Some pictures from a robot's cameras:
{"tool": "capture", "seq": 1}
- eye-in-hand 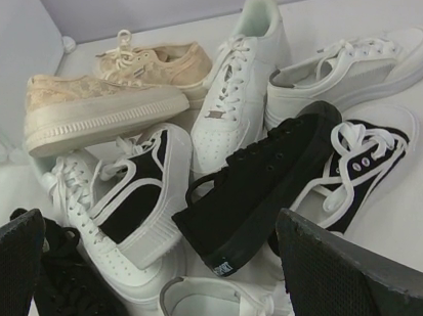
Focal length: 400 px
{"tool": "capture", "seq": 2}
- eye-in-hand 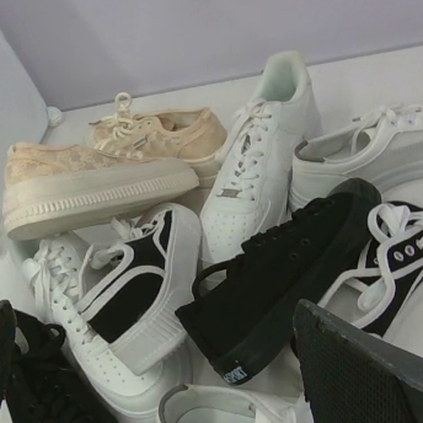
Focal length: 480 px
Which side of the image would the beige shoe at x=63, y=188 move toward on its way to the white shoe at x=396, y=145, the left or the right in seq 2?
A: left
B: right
B
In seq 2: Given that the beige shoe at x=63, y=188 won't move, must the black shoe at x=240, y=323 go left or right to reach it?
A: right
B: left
B
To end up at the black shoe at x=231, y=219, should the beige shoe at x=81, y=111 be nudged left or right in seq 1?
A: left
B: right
B
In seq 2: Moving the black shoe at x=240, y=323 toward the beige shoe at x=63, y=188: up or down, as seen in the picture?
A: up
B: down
A
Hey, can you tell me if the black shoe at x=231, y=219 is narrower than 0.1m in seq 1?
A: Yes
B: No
A
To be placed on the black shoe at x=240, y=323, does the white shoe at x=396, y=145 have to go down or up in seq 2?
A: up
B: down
B
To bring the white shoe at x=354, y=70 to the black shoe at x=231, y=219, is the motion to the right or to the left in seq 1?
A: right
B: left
B
